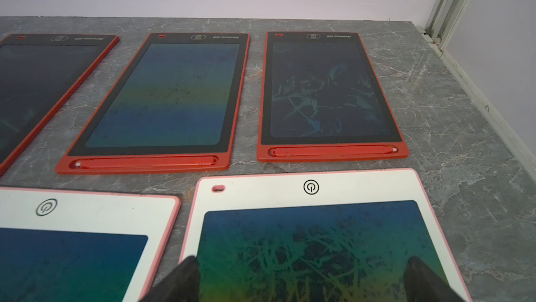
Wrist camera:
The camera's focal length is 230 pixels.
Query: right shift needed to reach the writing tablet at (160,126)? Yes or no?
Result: no
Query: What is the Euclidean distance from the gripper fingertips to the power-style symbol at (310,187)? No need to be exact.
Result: 10cm
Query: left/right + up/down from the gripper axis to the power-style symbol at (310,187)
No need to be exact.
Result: right by 1cm, down by 3cm
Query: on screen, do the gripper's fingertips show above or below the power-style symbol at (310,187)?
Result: below
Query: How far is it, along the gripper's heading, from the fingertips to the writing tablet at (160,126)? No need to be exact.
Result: 15cm
